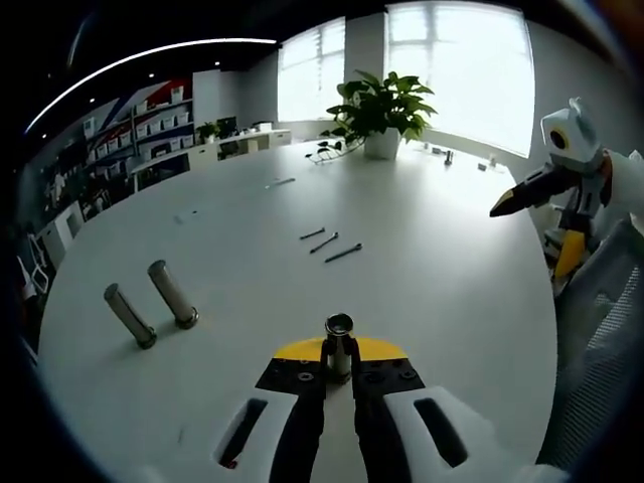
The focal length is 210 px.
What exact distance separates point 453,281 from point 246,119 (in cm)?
573.1

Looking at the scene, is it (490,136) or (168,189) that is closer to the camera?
(168,189)

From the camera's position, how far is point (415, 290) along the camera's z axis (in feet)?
0.659

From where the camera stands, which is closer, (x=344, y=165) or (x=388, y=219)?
(x=388, y=219)

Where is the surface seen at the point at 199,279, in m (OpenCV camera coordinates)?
(-0.155, 0.038, 0.207)

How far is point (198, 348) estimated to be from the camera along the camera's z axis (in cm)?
13.7

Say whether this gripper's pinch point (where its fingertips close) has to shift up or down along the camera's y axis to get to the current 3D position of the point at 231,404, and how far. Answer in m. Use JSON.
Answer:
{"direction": "down", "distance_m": 0.051}

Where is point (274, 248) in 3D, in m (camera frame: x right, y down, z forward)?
(-0.076, 0.003, 0.260)

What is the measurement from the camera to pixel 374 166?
64.4cm

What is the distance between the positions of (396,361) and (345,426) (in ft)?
0.232

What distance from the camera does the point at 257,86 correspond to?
11.777 feet

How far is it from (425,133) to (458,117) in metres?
0.447

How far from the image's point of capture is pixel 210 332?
152 mm

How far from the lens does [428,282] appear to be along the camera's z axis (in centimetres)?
21.0

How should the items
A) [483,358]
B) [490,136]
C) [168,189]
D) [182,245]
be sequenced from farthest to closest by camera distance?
[490,136], [168,189], [182,245], [483,358]

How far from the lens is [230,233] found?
289mm

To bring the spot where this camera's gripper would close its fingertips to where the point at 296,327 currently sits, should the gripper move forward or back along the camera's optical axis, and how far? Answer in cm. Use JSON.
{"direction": "forward", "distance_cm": 5.0}

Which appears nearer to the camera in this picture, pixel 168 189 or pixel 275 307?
pixel 275 307

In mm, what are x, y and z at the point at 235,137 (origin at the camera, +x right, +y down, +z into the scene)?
(-1509, -1654, 2688)

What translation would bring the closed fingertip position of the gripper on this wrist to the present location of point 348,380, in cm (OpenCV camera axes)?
(0.6, 3.6, 1.2)

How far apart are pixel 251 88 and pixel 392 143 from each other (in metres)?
5.059

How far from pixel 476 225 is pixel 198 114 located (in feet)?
18.193

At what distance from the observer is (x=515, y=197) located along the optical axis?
0.647ft

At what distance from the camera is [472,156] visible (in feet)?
4.260

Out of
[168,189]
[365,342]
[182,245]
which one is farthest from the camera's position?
[168,189]

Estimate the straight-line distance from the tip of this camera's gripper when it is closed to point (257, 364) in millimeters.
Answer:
71

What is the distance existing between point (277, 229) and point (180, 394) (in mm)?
244
